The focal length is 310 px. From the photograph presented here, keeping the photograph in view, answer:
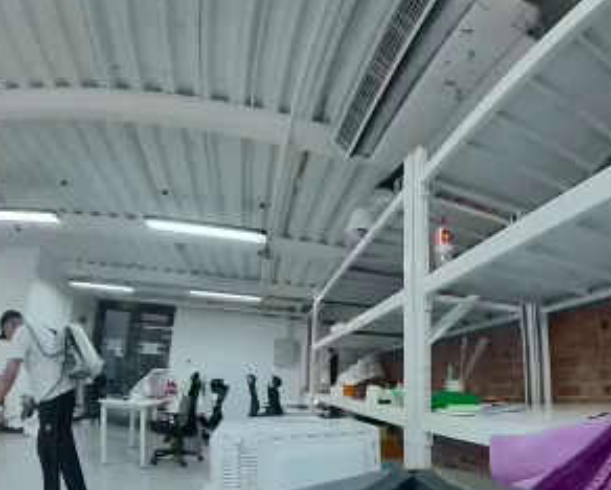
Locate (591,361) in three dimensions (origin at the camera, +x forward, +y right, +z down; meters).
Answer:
(0.773, 1.015, 0.383)

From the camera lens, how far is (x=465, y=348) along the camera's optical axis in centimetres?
154.7

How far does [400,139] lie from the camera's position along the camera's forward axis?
195.5 centimetres

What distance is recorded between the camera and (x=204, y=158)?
9.759 feet

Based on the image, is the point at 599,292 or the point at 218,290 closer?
the point at 599,292

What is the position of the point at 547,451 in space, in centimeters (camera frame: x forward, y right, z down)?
(10.6, 12.1, 10.5)

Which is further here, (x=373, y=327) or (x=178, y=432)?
(x=178, y=432)

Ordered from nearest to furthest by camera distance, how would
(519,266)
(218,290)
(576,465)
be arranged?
(576,465), (519,266), (218,290)

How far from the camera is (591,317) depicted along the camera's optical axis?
2.713 feet

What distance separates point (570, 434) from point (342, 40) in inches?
85.40

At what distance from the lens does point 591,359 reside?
77.5cm

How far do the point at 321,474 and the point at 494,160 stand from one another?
1.138 meters

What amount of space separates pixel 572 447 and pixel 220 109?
8.273 ft

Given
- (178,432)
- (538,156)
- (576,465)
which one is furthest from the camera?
(178,432)

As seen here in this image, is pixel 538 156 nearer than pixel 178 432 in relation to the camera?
Yes

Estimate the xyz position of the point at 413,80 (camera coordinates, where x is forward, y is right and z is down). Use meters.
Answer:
(1.686, 0.545, -0.951)

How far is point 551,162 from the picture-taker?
89.9 centimetres

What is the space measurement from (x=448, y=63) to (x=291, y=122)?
108.7 centimetres

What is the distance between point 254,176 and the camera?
3190 mm

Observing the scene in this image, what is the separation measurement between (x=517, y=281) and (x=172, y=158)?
9.833 ft

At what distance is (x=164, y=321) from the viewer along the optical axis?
628.2 cm

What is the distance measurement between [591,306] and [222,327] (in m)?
6.287

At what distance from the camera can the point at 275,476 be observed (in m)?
0.678
